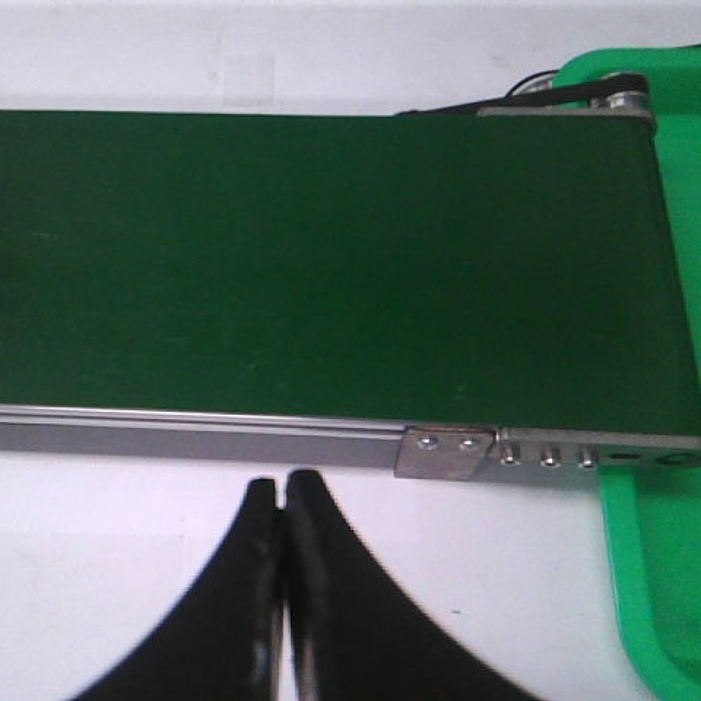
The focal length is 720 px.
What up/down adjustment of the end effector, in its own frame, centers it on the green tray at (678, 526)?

Down by 11.8 centimeters.

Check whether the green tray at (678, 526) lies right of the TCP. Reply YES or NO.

YES.

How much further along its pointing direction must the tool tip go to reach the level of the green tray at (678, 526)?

16.8 centimeters.

